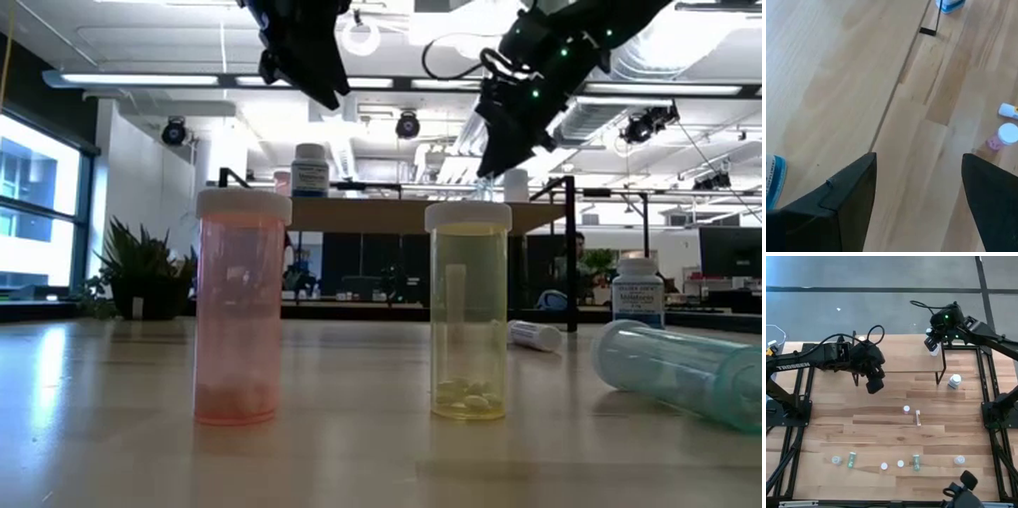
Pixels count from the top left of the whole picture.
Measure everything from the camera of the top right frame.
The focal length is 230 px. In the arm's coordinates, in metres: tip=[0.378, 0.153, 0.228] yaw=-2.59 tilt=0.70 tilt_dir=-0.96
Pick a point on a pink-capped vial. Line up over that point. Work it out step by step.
Pink-capped vial: at (1003, 135)
Spot straight below the gripper: (919, 194)
Error right in the image ≈ 0.107 m
Error up in the image ≈ 0.068 m
Image right, in the arm's axes = (cos(yaw), sin(yaw)) = (cos(-2.59), sin(-2.59)) = (-0.852, -0.524)
Image up, in the arm's axes = (-sin(yaw), cos(yaw)) = (0.524, -0.852)
Move = error right * image right + error up * image up = 0.107 * (-0.852, -0.524) + 0.068 * (0.524, -0.852) = (-0.056, -0.114) m
New position = tip + move = (0.378, 0.153) + (-0.056, -0.114) = (0.322, 0.039) m
Length of the move = sqrt((-0.056)^2 + (-0.114)^2) = 0.127 m
Lined up already (within 0.02 m)? 0.127 >= 0.02, so no
